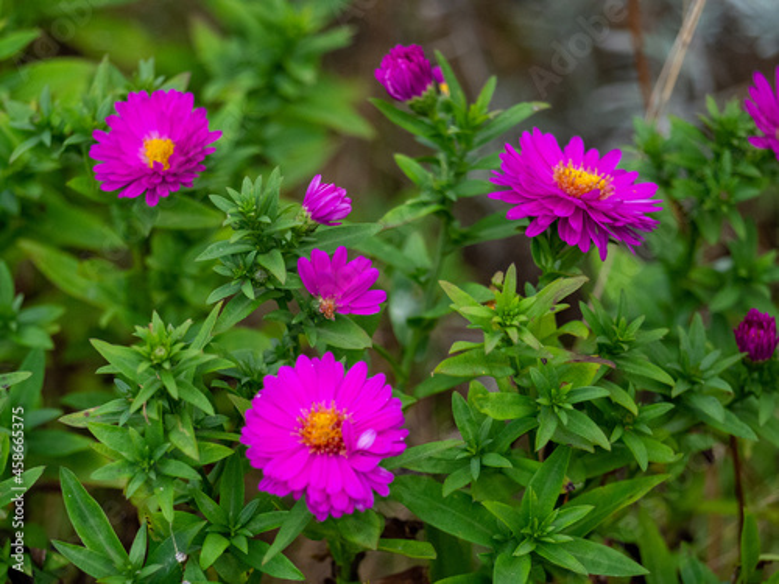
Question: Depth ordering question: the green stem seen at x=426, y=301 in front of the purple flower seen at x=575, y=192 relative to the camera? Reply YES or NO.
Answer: NO

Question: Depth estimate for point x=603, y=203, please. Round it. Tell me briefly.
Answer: Roughly 23cm.

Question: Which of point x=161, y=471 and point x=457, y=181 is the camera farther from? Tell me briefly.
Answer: It's point x=457, y=181.

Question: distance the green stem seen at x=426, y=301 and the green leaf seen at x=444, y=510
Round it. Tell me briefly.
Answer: They're about 6cm apart.

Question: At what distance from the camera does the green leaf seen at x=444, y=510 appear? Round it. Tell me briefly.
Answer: Somewhere near 23cm.

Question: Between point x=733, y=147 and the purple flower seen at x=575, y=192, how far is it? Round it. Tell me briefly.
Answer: Estimated: 7cm.

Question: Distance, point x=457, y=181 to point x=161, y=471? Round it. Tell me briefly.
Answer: About 9cm, straight-line.

